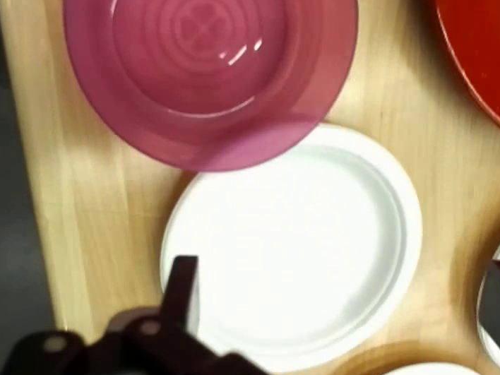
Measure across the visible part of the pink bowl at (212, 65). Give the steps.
Actual size ≈ 12.1 cm
Edges: (73, 68), (349, 68)
Size in pixels = 349 - 73 = 276 px
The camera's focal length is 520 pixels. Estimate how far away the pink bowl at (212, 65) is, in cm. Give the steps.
Distance from the camera = focal length × actual size / size in pixels = 520 × 12.1 / 276 = 22.8 cm
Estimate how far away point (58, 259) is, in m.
0.267
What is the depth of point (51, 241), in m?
0.263
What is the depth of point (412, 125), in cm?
29.2
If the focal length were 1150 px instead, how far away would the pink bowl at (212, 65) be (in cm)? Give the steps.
Distance from the camera = focal length × actual size / size in pixels = 1150 × 12.1 / 276 = 50.4 cm
